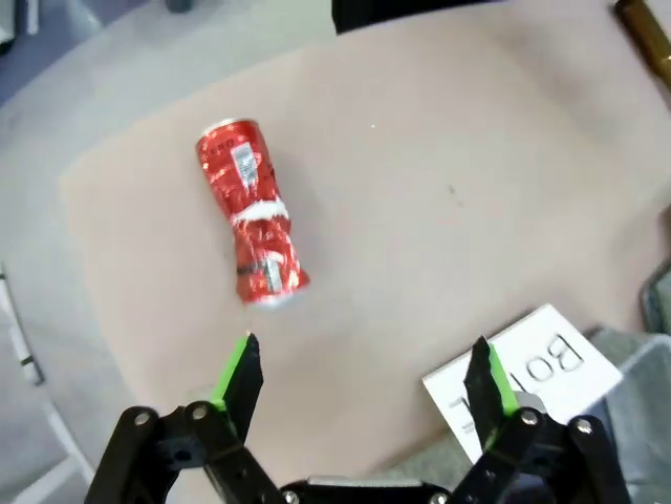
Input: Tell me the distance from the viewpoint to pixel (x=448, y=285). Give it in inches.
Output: About 12.0in.
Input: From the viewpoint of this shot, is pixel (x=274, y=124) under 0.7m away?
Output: Yes.
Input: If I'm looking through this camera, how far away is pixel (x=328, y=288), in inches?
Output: Looks like 11.7in.
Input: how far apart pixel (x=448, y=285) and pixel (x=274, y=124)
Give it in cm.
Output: 19.6cm
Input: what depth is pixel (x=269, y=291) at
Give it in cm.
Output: About 24.4cm.
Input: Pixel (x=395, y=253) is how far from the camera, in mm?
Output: Approximately 302mm.
